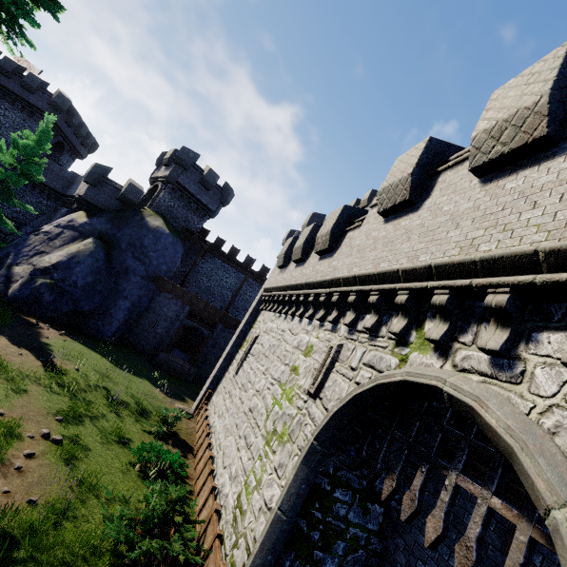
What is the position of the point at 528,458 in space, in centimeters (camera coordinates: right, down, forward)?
(239, 170, 298)

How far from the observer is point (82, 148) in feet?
134

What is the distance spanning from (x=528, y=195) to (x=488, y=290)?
61.2 inches

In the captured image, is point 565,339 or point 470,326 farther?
point 470,326

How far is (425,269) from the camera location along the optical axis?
556cm

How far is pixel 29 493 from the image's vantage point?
7.45 meters

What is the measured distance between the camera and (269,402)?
32.7ft

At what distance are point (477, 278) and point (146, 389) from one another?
17.4m

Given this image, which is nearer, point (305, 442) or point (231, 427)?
point (305, 442)

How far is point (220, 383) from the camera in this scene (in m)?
17.7

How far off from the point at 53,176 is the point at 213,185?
1888 cm

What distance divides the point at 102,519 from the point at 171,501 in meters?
1.63

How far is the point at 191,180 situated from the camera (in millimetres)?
29271

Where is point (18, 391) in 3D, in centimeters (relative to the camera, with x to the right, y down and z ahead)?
(-940, 382, 1102)

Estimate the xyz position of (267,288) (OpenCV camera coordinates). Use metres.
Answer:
(-0.91, 0.29, 17.96)

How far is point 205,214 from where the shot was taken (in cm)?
3120

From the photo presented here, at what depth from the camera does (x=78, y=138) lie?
126 feet

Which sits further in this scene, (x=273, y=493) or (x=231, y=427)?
(x=231, y=427)

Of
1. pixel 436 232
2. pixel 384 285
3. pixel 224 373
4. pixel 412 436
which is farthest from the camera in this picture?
pixel 224 373

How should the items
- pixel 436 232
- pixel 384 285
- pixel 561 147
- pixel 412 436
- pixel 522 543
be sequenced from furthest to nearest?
1. pixel 384 285
2. pixel 436 232
3. pixel 412 436
4. pixel 561 147
5. pixel 522 543

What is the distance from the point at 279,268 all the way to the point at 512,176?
1370 cm

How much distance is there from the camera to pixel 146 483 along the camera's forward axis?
8.18 metres

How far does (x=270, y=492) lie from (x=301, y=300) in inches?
248
